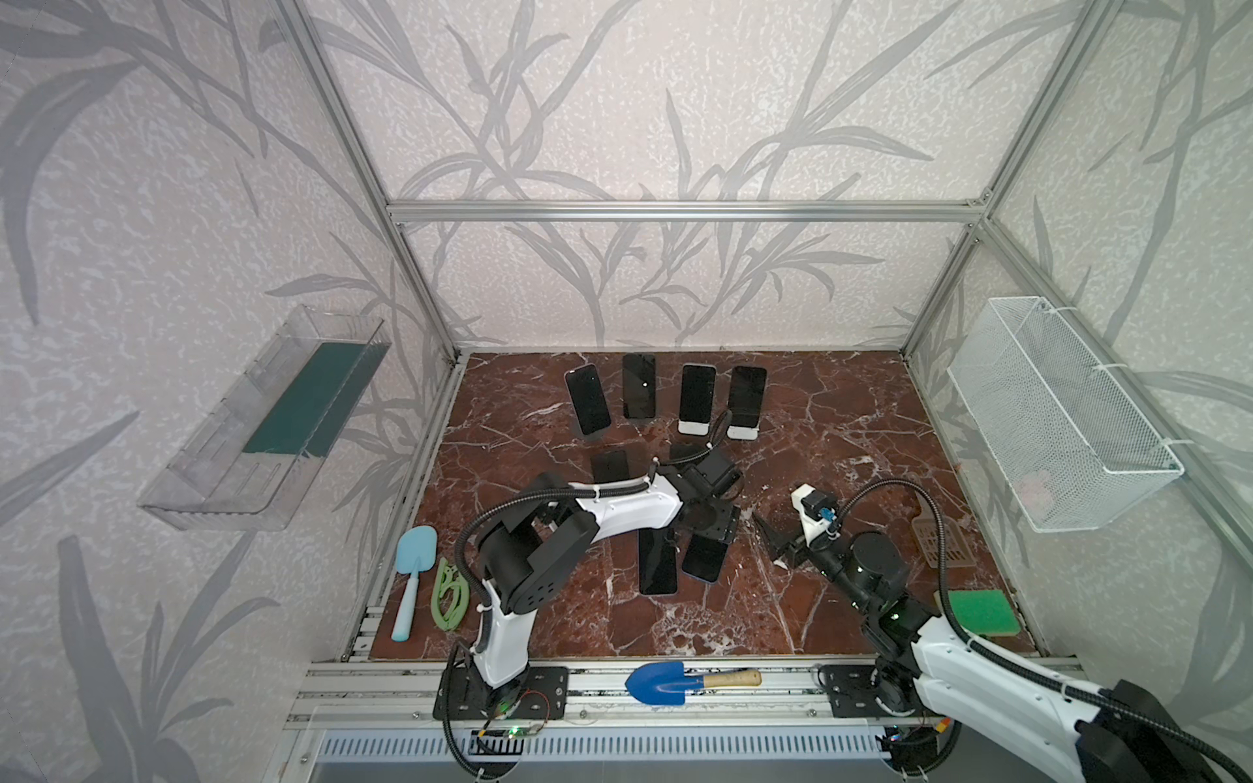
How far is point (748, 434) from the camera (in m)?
1.075
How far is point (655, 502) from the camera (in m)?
0.630
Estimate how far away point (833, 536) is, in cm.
69.2
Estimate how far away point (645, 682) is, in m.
0.771
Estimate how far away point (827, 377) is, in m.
1.196
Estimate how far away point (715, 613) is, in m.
0.839
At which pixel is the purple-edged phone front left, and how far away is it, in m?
(658, 572), 0.872 m
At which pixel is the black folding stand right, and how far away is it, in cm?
(696, 451), 75.9 cm
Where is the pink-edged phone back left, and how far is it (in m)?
(590, 408), 1.021 m
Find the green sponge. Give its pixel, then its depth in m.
(983, 611), 0.822 m
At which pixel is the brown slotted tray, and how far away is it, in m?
(959, 554), 0.899 m
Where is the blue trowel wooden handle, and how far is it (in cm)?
(667, 684), 76.3 cm
